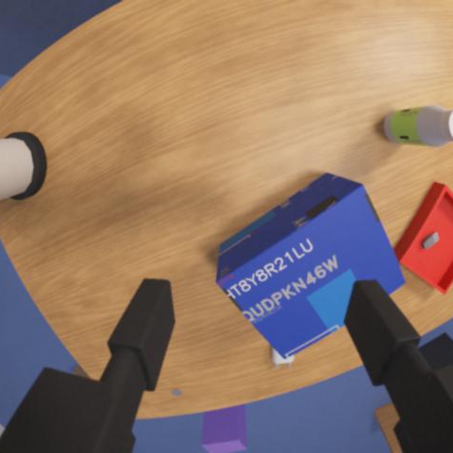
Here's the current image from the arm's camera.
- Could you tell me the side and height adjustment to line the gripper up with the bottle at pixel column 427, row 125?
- For the TCP to aim directly at the bottle at pixel column 427, row 125, the required in-plane correction is 6.6 in right and 3.3 in up.
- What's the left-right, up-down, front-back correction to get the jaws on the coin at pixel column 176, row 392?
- To bring the fingertips to the coin at pixel column 176, row 392, the gripper must move 4.4 in left, 13.1 in down and 7.4 in forward.
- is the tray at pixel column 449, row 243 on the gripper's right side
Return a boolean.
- True
